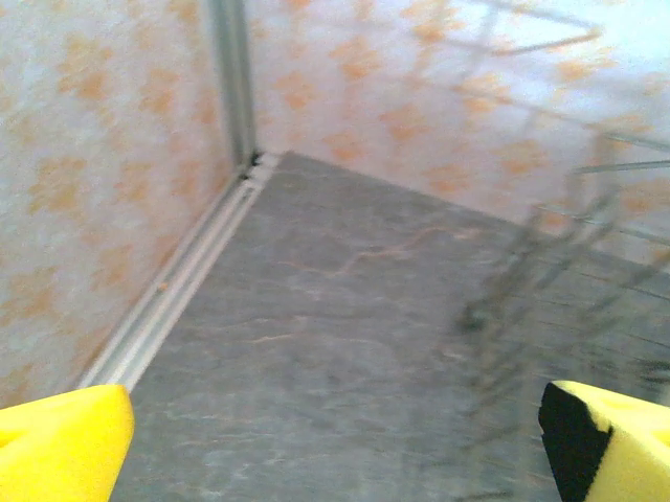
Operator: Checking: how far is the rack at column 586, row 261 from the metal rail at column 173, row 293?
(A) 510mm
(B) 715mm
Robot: A
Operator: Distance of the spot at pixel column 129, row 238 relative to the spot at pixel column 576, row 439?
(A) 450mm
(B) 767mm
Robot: A
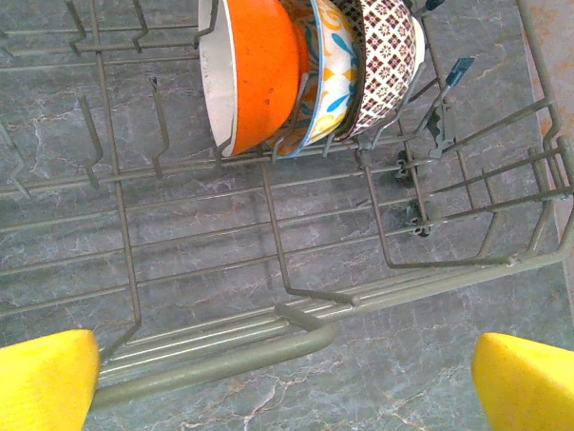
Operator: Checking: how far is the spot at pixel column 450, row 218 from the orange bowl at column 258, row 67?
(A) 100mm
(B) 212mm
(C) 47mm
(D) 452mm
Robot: B
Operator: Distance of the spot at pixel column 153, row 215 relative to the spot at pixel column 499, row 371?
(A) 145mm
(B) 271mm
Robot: B
